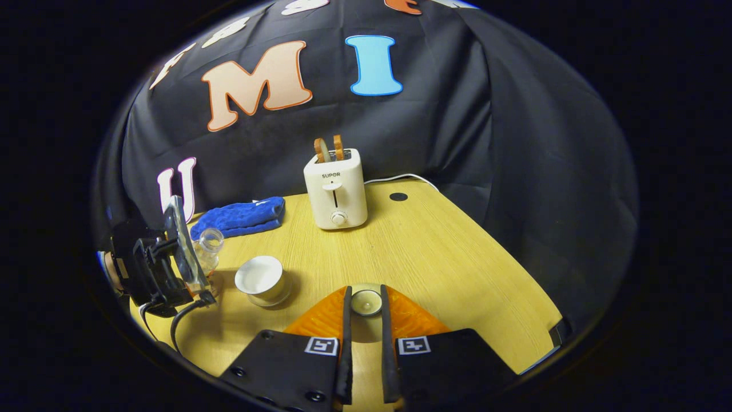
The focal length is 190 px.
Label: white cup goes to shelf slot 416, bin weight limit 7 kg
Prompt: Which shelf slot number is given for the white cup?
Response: Slot 416

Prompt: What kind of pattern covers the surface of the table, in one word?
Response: Woodgrain

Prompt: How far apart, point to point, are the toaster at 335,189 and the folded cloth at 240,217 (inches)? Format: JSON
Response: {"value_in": 13.7}

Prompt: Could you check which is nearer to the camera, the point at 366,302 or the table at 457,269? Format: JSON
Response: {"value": "point at 366,302"}

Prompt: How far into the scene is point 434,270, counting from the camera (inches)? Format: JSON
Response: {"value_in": 11.1}

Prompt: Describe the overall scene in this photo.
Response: A wide fisheye view shows a light wooden table with a white toaster holding bread, a blue cloth, a white cup and a clear container. Black fabric hangs behind the table, decorated with large colorful letters. A black and orange gripper reaches in from the bottom, and another dark device is at the left.

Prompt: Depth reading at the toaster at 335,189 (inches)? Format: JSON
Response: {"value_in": 13.6}

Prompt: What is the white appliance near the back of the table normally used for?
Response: It is used for browning slices of bread.

